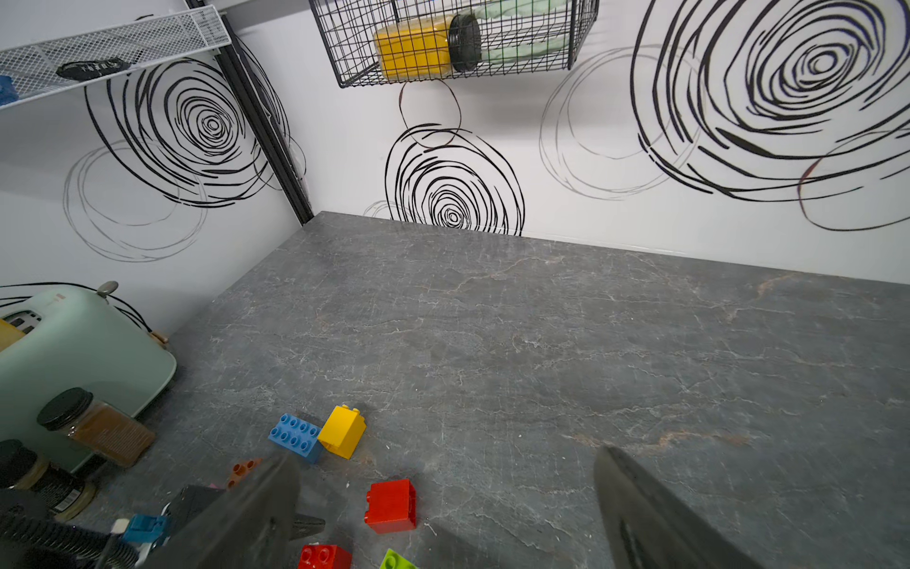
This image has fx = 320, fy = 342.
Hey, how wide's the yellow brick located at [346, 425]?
approx. 1.7 inches
